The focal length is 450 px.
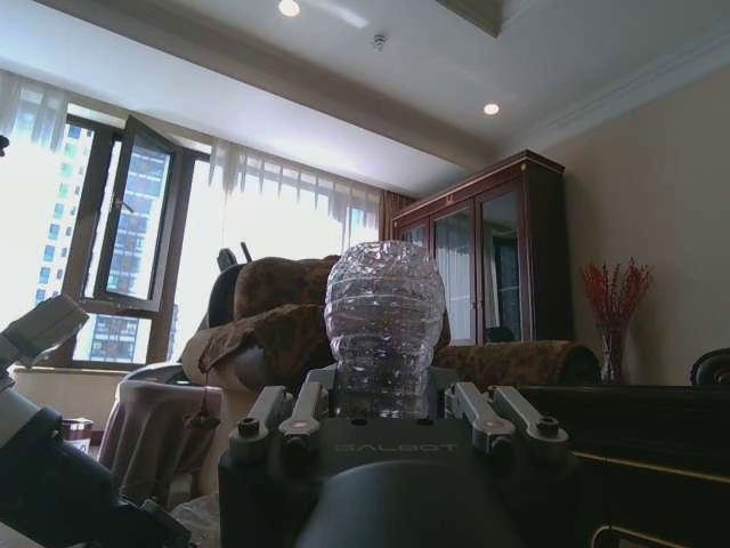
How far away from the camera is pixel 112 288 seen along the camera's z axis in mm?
3172

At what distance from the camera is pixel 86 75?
9.372 ft

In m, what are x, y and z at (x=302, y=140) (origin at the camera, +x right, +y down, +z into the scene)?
(-0.446, -1.062, 3.498)

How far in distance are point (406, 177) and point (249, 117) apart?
1479 mm

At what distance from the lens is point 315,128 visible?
3304 millimetres

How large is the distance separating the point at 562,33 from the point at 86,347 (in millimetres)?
3647

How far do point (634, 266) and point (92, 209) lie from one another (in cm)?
364.6

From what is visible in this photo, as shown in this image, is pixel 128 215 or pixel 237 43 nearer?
pixel 237 43

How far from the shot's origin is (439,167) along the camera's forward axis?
3.774m

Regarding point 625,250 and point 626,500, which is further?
point 625,250

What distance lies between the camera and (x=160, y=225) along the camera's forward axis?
341.7cm

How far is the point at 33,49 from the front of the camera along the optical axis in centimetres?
264.0

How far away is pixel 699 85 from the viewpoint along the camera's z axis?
8.366 feet

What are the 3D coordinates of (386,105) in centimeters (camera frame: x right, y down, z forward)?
(19.6, -127.3, 332.1)

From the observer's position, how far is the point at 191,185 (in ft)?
11.863

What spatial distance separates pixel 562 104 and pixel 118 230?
132.64 inches

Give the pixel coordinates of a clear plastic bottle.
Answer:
(384, 331)

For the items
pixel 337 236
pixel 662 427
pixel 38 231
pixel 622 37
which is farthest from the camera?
pixel 337 236
